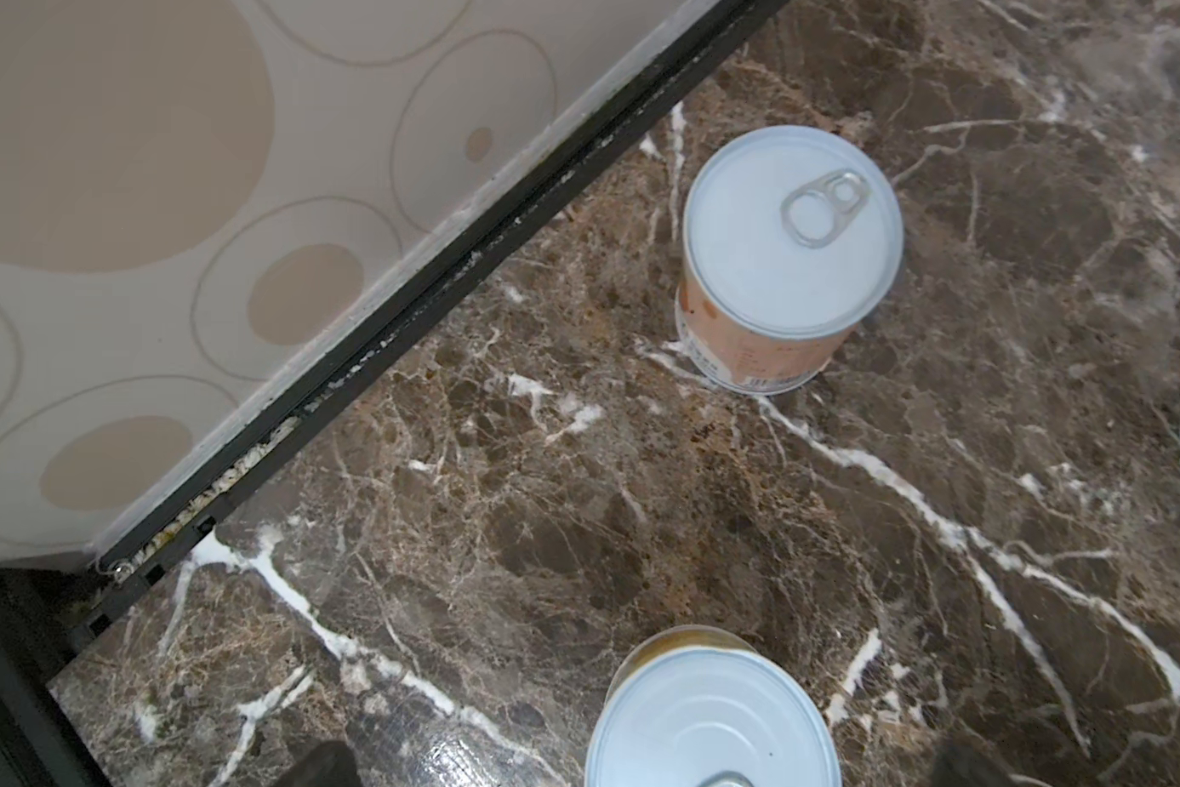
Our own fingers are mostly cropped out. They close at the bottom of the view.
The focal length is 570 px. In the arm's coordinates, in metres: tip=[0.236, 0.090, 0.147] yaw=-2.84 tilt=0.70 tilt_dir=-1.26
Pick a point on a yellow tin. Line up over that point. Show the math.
Yellow tin: pixel (713, 783)
Spot straight below the gripper: (635, 699)
Error right in the picture ≈ 0.023 m
Error up in the picture ≈ -0.022 m
Picture right, in the arm's axes = (cos(yaw), sin(yaw)) = (cos(-2.84), sin(-2.84)) = (-0.955, -0.297)
Picture up, in the arm's axes = (-sin(yaw), cos(yaw)) = (0.297, -0.955)
Move = error right × picture right + error up × picture up = 0.023 × (-0.955, -0.297) + (-0.022) × (0.297, -0.955) = (-0.028, 0.014) m
Goal = tip + move = (0.236, 0.090) + (-0.028, 0.014) = (0.208, 0.104) m
Length of the move = √((-0.028)² + 0.014²) = 0.031 m
Lined up to begin with (within 0.02 m)? 0.031 ≥ 0.02, so no
